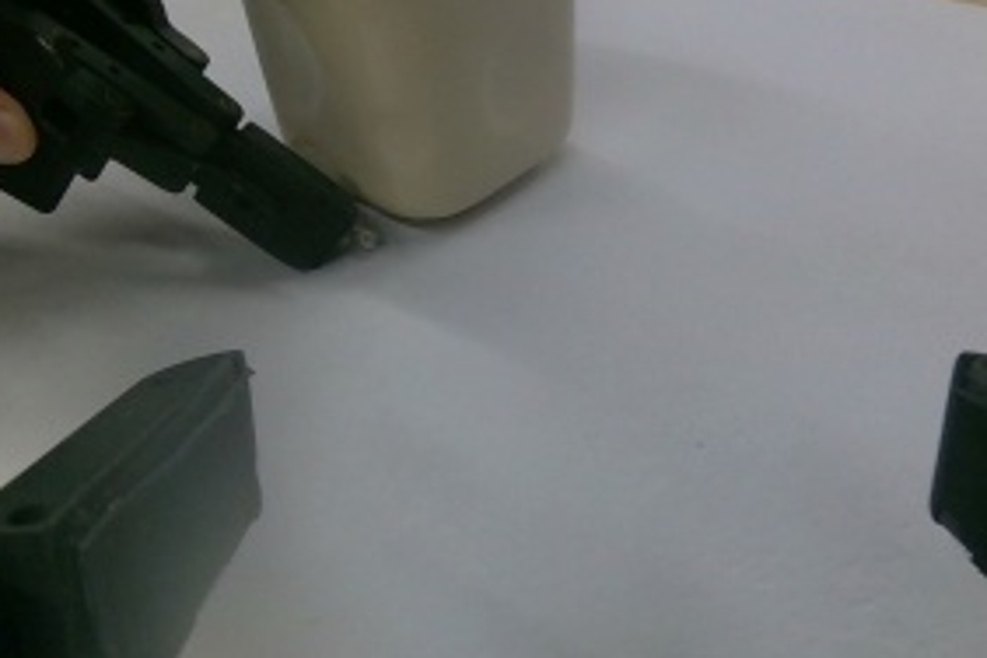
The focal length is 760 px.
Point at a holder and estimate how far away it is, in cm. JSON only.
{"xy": [404, 54], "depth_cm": 19.4}
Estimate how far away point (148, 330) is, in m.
0.208
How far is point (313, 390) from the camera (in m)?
0.189
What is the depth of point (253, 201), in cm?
20.7
